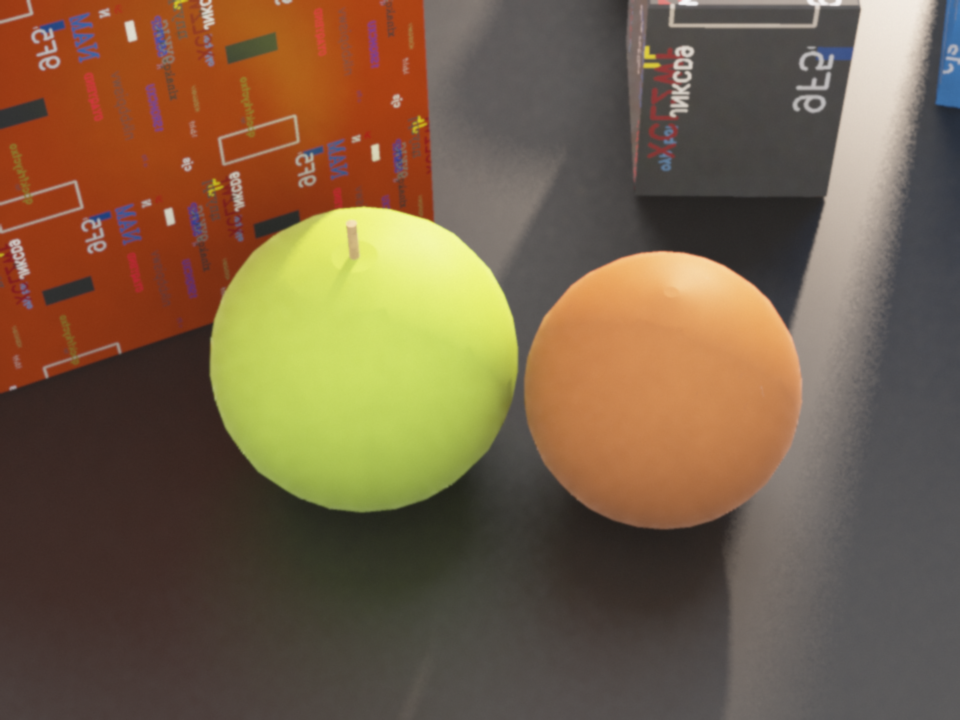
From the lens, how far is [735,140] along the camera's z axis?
1.556ft

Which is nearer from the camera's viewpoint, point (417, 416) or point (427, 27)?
point (417, 416)

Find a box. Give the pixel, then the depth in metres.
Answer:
(737, 94), 0.462 metres

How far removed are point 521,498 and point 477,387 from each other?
49 mm

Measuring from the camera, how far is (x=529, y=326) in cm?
45.5

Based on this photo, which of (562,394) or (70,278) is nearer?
(562,394)

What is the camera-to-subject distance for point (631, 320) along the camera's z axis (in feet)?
1.199

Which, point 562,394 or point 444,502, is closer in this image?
point 562,394

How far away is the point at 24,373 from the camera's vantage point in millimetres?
439

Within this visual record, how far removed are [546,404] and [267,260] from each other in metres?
0.074

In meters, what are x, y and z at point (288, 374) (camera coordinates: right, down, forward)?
(-0.043, 0.003, 0.366)

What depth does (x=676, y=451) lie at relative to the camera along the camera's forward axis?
0.362 meters

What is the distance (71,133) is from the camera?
39.4cm

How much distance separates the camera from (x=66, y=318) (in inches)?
17.02

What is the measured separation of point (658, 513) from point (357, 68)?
0.458ft

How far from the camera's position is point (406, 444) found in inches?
14.58

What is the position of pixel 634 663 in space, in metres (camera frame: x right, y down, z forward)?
(0.036, 0.071, 0.379)

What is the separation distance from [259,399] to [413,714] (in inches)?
3.16
